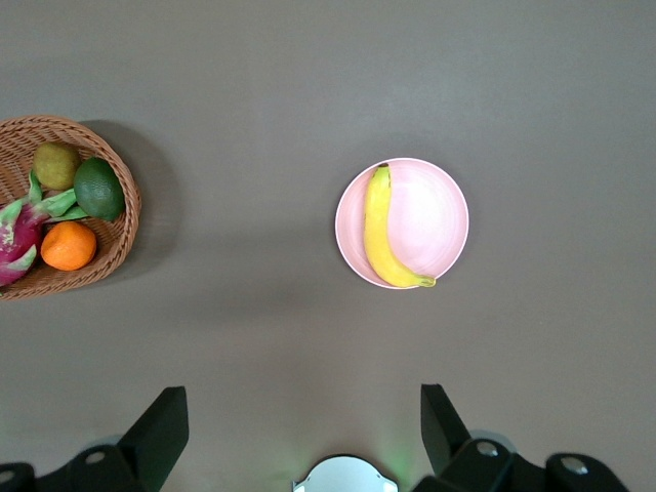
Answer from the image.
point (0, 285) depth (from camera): 0.57 m.
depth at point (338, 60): 0.57 m.
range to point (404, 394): 0.68 m.
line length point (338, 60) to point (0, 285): 0.59 m.
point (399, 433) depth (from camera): 0.69 m.
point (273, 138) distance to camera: 0.59 m.
